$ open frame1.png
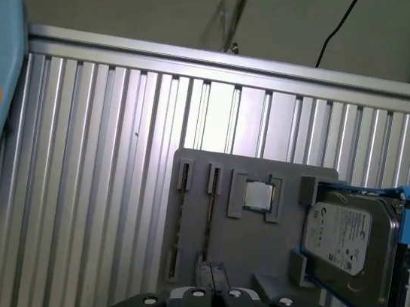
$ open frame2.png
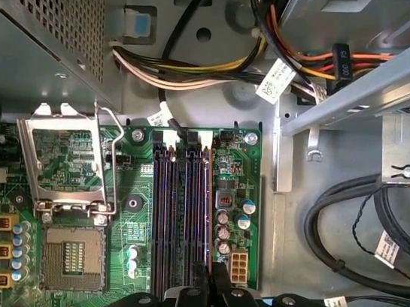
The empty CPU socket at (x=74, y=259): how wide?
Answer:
Approximately 1.5in.
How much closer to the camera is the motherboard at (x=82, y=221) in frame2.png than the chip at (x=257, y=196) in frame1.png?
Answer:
6.6in.
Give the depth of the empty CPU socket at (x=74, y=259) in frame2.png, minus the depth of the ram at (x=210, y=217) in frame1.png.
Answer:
-6.7in.
